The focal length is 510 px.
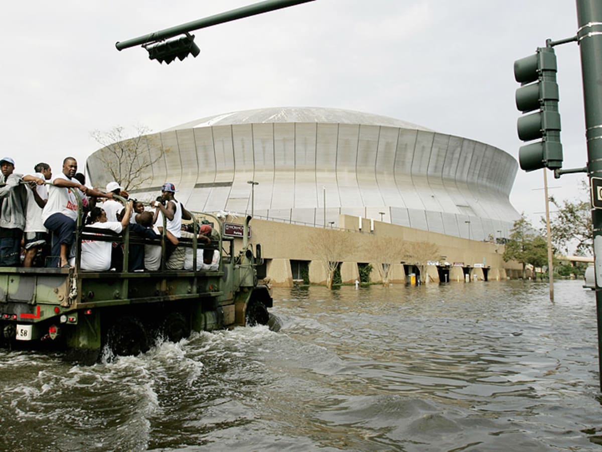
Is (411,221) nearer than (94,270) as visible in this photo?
No

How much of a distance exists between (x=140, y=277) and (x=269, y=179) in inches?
2671

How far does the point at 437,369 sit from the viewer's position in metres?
8.39

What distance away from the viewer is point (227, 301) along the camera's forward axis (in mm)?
11117

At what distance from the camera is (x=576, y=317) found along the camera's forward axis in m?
17.6

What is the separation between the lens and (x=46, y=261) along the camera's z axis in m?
7.35

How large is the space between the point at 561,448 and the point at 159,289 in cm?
619

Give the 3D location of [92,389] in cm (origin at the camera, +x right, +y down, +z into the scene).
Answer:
(-259, 203, 638)

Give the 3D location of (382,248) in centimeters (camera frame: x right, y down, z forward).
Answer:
(838, 235, 5288)

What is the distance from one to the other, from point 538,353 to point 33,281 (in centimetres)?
898

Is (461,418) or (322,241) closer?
(461,418)

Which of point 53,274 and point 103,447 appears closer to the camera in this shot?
point 103,447

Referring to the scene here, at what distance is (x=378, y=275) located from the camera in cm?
5516

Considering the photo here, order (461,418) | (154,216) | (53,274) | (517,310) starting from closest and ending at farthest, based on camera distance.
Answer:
(461,418)
(53,274)
(154,216)
(517,310)

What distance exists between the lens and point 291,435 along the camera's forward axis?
16.2 feet

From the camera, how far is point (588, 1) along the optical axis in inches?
241

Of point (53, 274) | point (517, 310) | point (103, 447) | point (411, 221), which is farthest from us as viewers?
point (411, 221)

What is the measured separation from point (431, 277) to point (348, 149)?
75.7ft

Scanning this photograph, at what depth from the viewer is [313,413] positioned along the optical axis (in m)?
5.70

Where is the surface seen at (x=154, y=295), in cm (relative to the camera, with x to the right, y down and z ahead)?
(-240, 113, 843)

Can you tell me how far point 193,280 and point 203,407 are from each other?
398 centimetres

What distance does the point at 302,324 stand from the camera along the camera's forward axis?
46.5ft

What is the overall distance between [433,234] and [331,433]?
6777 centimetres
